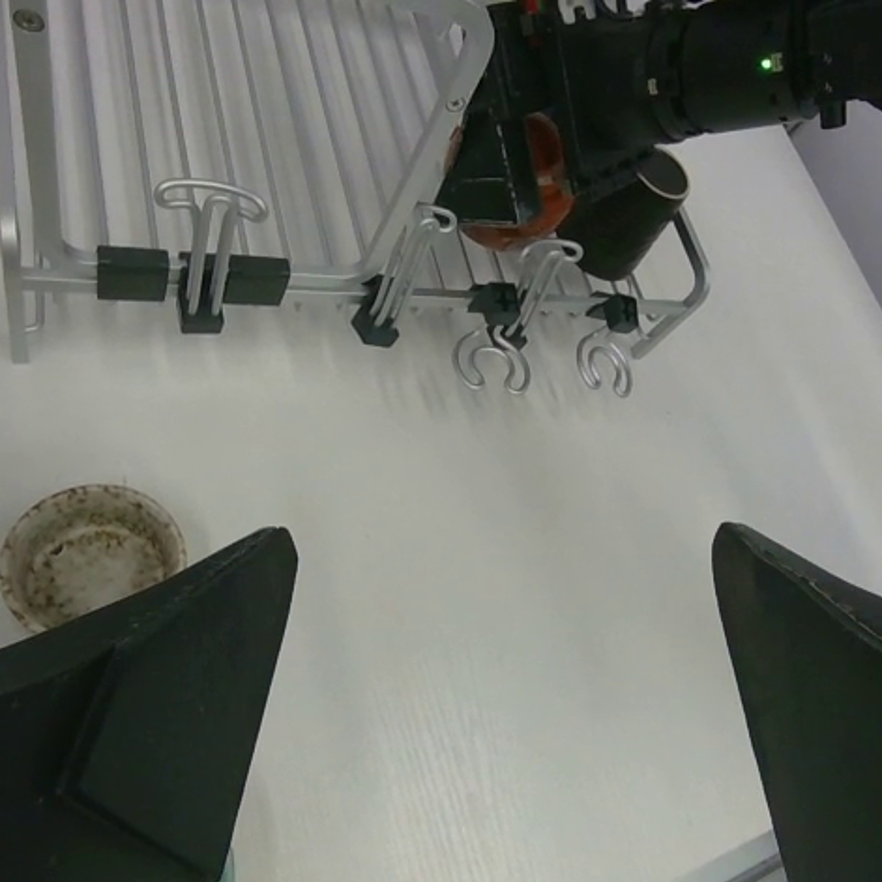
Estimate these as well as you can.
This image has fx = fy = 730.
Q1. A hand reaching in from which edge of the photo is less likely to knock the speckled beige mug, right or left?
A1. right

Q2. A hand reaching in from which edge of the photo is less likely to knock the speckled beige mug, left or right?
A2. right

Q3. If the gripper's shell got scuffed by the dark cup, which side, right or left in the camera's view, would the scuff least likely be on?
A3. left

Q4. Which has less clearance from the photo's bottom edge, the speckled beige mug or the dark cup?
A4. the speckled beige mug

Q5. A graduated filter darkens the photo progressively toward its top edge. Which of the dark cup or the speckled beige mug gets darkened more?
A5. the dark cup

